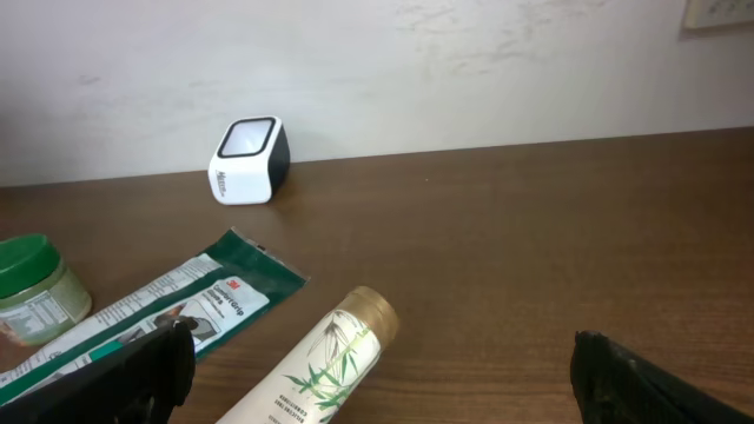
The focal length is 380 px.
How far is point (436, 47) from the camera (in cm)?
53.9
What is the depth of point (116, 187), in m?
0.666
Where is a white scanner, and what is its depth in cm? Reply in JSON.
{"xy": [249, 159], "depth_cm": 51.6}
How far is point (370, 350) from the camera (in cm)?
25.5
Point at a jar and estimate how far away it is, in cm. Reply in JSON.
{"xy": [35, 289], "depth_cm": 33.3}
